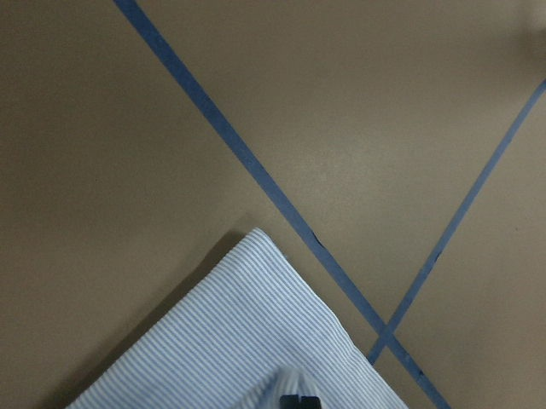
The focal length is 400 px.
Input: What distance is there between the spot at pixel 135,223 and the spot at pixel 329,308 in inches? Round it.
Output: 5 inches
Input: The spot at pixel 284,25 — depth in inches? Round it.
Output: 10 inches
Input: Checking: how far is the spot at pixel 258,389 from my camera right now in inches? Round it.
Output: 9 inches
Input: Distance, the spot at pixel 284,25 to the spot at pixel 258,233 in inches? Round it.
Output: 5 inches
